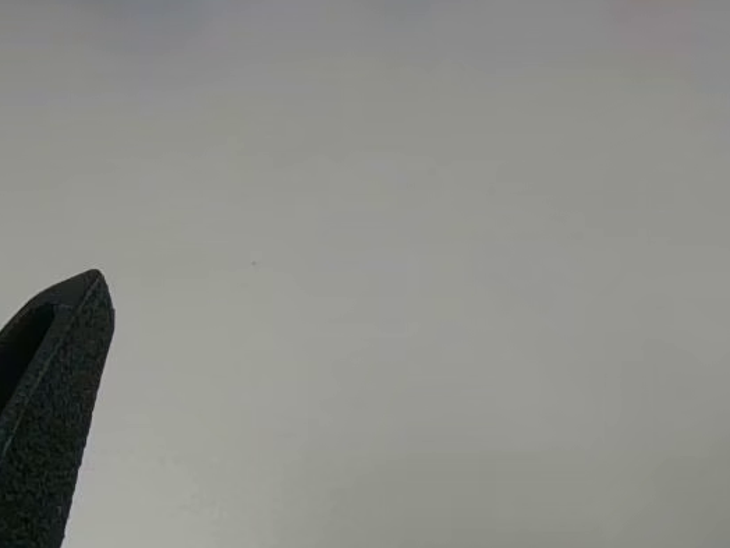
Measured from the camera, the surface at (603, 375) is 28 cm away.
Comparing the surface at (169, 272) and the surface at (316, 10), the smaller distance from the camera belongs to the surface at (169, 272).
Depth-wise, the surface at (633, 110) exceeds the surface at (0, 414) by 30 cm.
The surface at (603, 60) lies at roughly 43 cm from the camera.
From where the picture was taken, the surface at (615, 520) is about 24 cm away.
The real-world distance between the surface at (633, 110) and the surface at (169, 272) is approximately 21 cm.
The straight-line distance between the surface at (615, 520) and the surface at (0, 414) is 19 cm.
